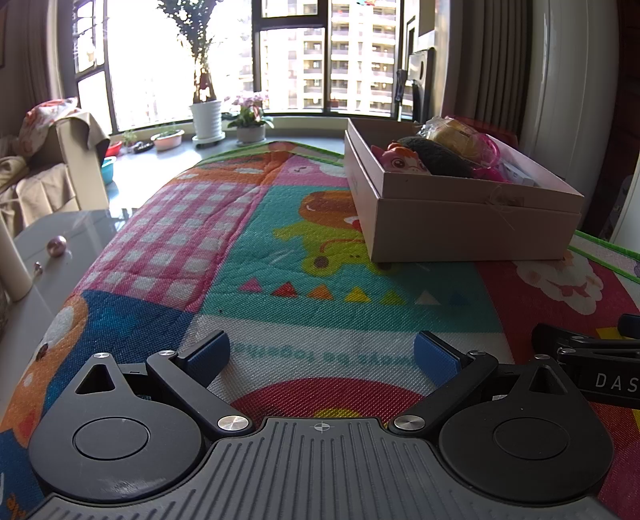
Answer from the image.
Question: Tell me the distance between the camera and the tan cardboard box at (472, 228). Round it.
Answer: 0.19 m

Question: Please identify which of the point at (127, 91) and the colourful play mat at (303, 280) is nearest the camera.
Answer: The colourful play mat at (303, 280)

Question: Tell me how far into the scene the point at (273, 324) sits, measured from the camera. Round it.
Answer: 0.17 m

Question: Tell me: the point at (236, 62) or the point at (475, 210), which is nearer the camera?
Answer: The point at (475, 210)

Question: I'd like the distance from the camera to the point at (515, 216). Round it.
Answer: 0.19 m

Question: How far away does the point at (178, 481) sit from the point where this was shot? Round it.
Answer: 0.04 m

